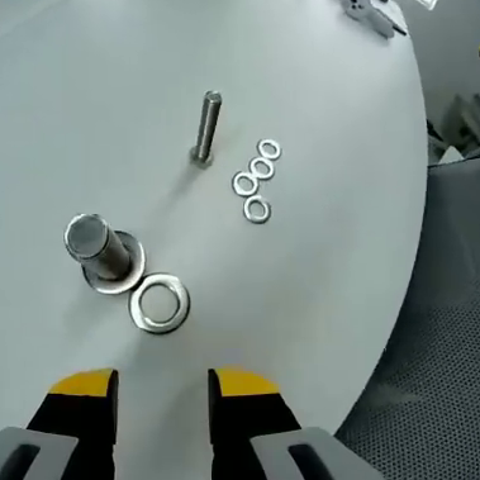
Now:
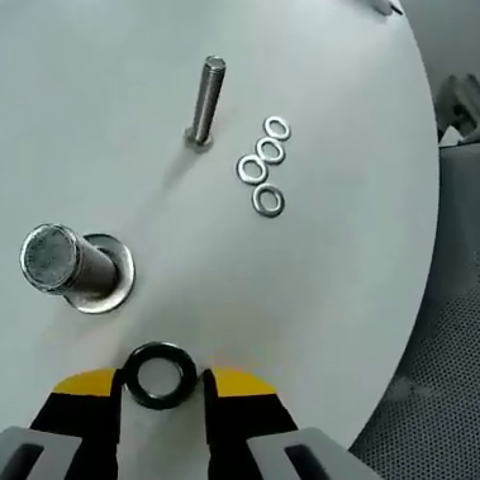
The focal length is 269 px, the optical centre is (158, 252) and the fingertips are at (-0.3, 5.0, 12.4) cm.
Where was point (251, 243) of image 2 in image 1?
[244, 248]
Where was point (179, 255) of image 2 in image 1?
[181, 252]
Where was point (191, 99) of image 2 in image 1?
[196, 124]
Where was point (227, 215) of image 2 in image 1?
[223, 222]
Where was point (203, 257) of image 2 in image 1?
[201, 255]
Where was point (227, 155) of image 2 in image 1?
[225, 171]
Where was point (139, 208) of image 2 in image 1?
[150, 212]
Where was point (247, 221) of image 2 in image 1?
[240, 227]
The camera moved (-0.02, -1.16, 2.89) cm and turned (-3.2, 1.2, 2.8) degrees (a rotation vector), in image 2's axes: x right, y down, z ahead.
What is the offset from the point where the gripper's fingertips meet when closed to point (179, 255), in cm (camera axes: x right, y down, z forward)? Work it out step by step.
Same point in image 1: (181, 252)
Lens distortion: small
Corrected for the turn = (181, 252) rotated by (3.2, -1.2, -2.8) degrees = (175, 236)
Shift in y = 236 - 255 = -19 px
Pixels from centre = 236 - 252 = -16 px
Depth = (focal length * move down - pixels from centre * move ahead) / shift = (269 * (-1.16) - (-16) * 2.89) / (-19) = (-312.04 - (-46.24)) / (-19) = -265.8 / (-19) = 14.0 cm
Right of the camera = (x - centre x) * depth / focal length = (179 - 158) * 14.0 / 269 = 1.1 cm
Down from the camera = (y - centre y) * depth / focal length = (255 - 252) * 14.0 / 269 = 0.2 cm
From the fingertips = (right, down, depth) - fingertips = (1.1, 0.2, 14.0) - (-0.3, 5.0, 12.4) = (1.4, -4.8, 1.6) cm
Between the fingers? no
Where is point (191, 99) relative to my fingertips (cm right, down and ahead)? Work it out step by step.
Same point in image 1: (196, 124)
Lens distortion: too large to triangulate
Estimated depth ~ 15.0 cm
Right of the camera ~ 2.1 cm
Down from the camera ~ -9.7 cm
From the fingertips = (right, down, depth) - fingertips = (2.1, -9.7, 15.0) - (-0.3, 5.0, 12.4) = (2.4, -14.7, 2.6) cm
Between the fingers? no
